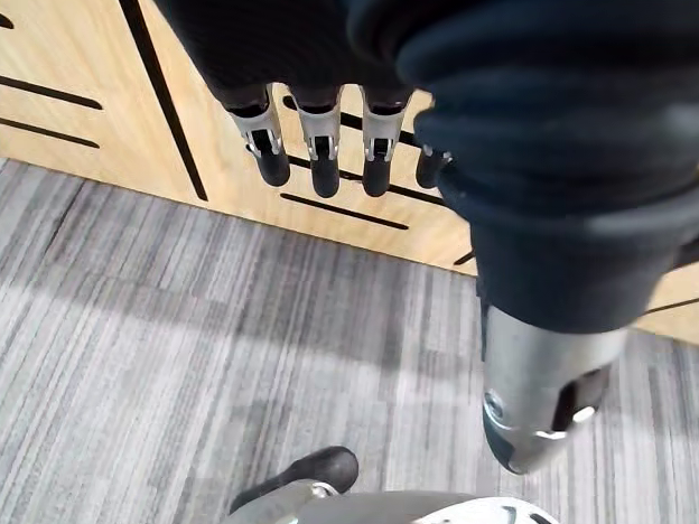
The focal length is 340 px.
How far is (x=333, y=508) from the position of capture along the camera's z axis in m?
0.25

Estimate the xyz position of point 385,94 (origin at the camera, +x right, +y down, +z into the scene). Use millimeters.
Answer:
(13, -61, 125)

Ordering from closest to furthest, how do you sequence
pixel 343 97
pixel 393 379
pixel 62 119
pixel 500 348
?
pixel 500 348
pixel 343 97
pixel 62 119
pixel 393 379

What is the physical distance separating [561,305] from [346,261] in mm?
601

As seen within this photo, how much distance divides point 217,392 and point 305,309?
0.20 meters

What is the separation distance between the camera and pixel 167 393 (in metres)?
0.54

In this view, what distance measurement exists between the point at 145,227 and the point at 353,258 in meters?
0.38

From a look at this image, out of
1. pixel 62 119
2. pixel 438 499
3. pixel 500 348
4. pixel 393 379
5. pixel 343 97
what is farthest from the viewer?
pixel 393 379

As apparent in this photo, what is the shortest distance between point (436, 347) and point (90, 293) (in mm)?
609

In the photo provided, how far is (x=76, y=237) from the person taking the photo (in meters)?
0.60

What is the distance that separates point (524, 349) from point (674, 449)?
3.061 feet

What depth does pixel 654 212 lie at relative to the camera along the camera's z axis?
0.198ft

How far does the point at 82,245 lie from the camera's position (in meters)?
0.59

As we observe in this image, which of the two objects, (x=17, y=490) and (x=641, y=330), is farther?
(x=641, y=330)

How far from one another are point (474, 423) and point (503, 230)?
653mm

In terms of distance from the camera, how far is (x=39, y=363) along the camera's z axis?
0.52 meters

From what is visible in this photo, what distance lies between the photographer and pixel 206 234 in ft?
2.10

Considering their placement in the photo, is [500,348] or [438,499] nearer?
[500,348]

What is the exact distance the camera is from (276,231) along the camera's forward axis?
2.193ft

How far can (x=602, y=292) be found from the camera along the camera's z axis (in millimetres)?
72

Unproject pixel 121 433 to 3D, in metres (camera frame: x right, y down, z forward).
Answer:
(-0.337, 0.255, 0.505)

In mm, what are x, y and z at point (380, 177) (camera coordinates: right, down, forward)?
(18, -50, 203)

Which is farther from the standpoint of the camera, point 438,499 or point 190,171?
point 190,171
